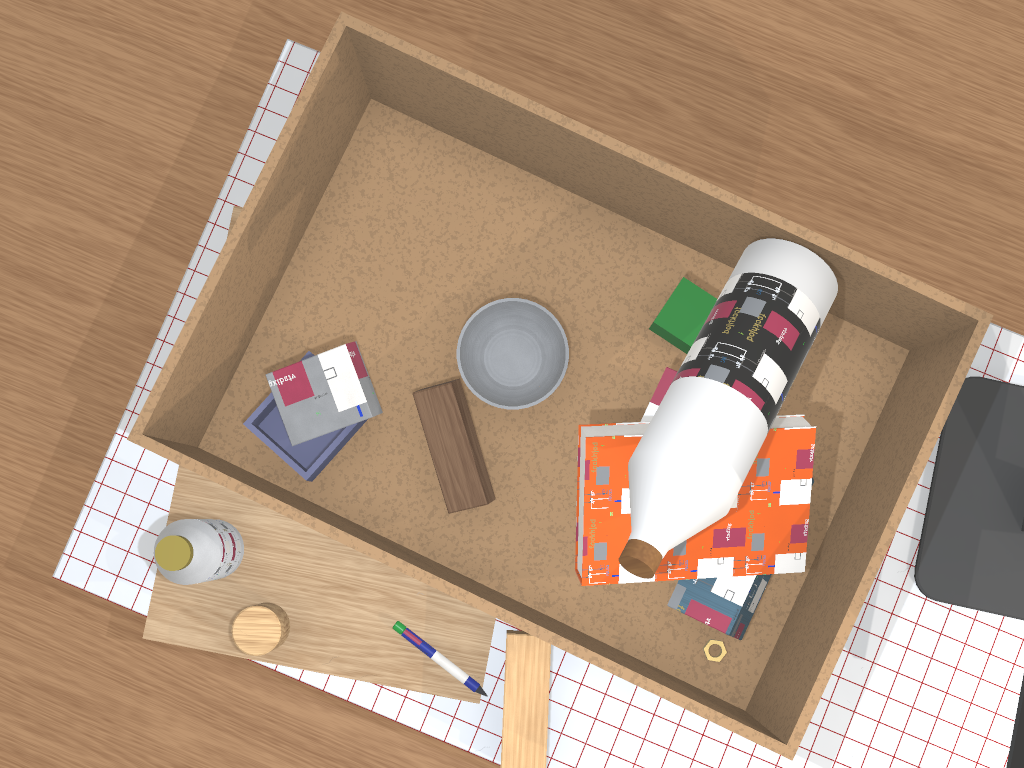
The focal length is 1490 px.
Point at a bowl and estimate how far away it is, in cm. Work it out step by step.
Pixel: (512, 353)
Opposite edges: (457, 353), (568, 353)
Span in the image = 568 - 457 = 111 px
Physical span ≈ 10.6 cm
Depth = focal length · physical span / span in the image = 1490 · 10.6 / 111 = 142.3 cm
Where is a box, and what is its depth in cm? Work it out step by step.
Pixel: (324, 393)
Opposite edges: (279, 410), (368, 376)
Span in the image = √((368 - 279)² + (410 - 376)²) = 95 px
Physical span ≈ 9.1 cm
Depth = focal length · physical span / span in the image = 1490 · 9.1 / 95 = 142.7 cm
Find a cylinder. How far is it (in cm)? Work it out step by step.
Pixel: (260, 628)
Opposite edges: (233, 638), (288, 620)
Span in the image = √((288 - 233)² + (638 - 620)²) = 58 px
Physical span ≈ 5.3 cm
Depth = focal length · physical span / span in the image = 1490 · 5.3 / 58 = 136.2 cm
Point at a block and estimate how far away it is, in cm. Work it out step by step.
Pixel: (683, 315)
Opposite edges: (668, 340), (701, 289)
Span in the image = √((701 - 668)² + (340 - 289)²) = 61 px
Physical span ≈ 5.7 cm
Depth = focal length · physical span / span in the image = 1490 · 5.7 / 61 = 139.2 cm
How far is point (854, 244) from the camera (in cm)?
207.3
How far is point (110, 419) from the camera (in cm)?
205.3
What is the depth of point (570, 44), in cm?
210.0
